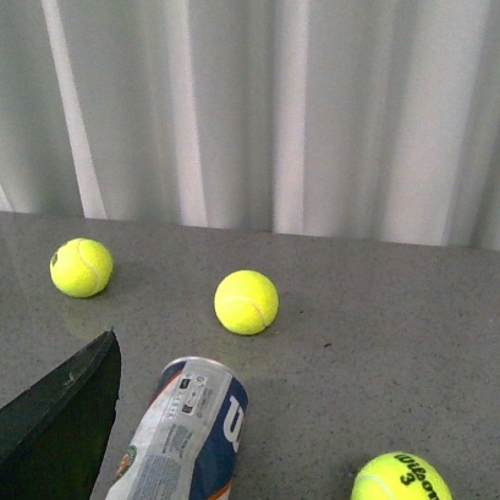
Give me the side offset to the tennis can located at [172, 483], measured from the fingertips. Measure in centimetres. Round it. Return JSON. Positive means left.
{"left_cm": 7}
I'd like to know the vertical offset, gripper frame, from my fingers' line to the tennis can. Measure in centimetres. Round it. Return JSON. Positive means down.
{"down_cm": 21}
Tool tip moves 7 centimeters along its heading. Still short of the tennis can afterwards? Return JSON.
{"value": true}
